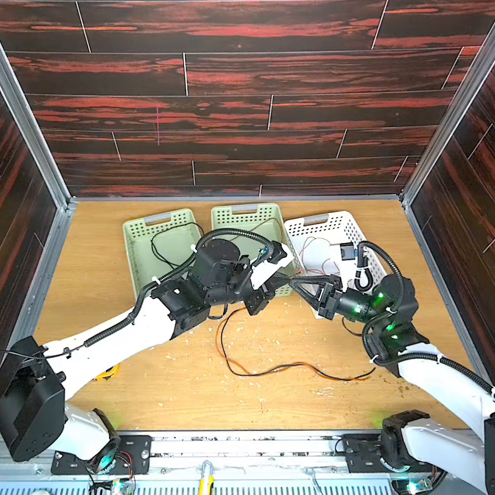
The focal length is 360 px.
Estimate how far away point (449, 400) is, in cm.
51.8
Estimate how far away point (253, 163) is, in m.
1.131
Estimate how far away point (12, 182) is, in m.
0.965
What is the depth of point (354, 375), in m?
0.859
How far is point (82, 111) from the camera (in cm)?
99.0
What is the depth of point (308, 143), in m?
1.059
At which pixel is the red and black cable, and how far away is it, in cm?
(271, 218), 111.8 cm
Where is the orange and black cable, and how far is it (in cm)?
(366, 374), 85.7 cm
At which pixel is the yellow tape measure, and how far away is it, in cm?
(110, 371), 84.9 cm
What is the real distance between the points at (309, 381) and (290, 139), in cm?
65.8
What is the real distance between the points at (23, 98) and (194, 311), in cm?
79.6
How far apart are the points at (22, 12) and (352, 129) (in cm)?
87.7
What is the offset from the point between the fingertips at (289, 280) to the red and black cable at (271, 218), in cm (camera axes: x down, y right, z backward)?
-14.5, 1.7, -37.2
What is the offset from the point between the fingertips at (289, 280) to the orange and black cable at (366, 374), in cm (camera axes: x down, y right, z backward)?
24.0, 20.7, -11.1
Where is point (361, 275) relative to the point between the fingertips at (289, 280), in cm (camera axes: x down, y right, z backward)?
-1.6, 13.0, 4.6
